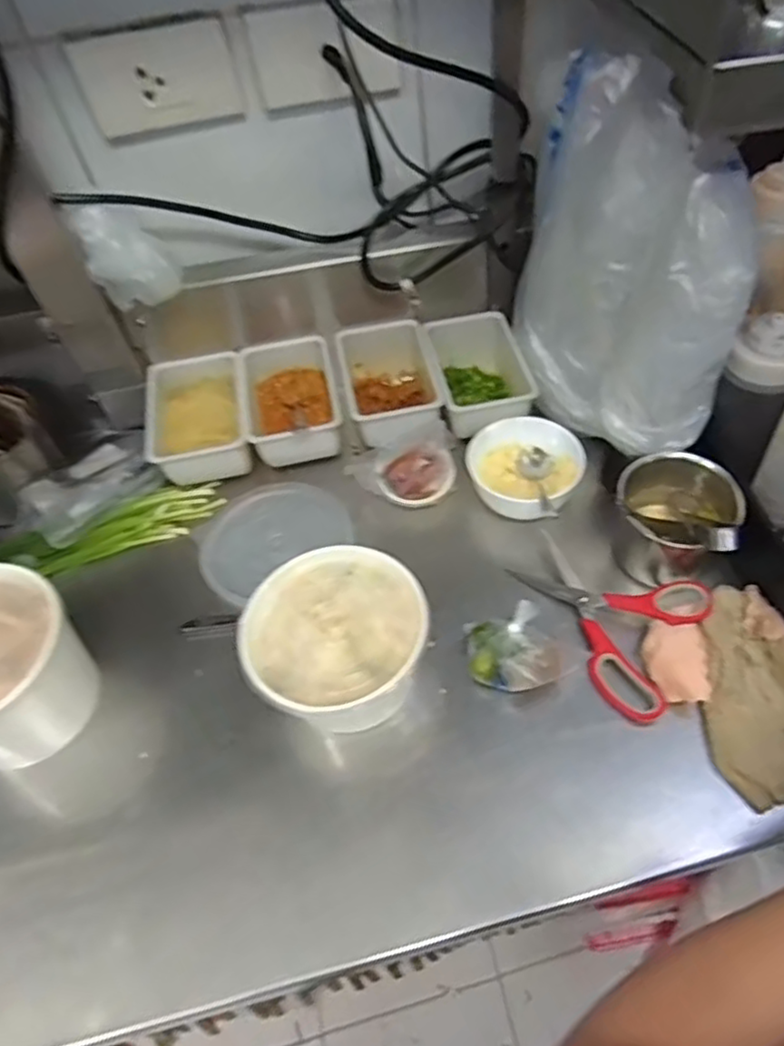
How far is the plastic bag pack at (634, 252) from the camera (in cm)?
58.8
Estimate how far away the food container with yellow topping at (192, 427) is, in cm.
70.4
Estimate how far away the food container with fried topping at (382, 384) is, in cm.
72.1
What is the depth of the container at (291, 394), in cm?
71.0
